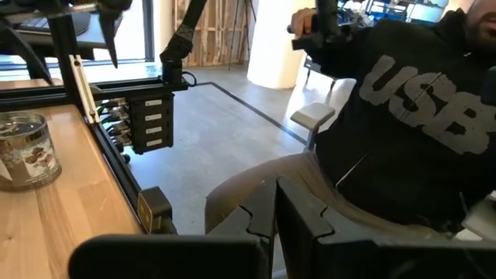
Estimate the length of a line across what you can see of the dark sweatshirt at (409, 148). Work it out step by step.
Physical size ≈ 51.4 cm
Edge pixels: (398, 22), (416, 223)
Size in pixels = √((416 - 398)² + (223 - 22)²) = 202 px
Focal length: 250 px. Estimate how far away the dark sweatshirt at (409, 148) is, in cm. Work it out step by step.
Depth = focal length · physical size / size in pixels = 250 · 51.4 / 202 = 63.6 cm
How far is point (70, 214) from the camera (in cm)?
33.7
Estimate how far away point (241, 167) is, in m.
1.823
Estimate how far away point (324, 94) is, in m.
3.483
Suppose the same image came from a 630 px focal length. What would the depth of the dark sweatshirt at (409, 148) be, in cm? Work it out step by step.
Depth = focal length · physical size / size in pixels = 630 · 51.4 / 202 = 160.3 cm
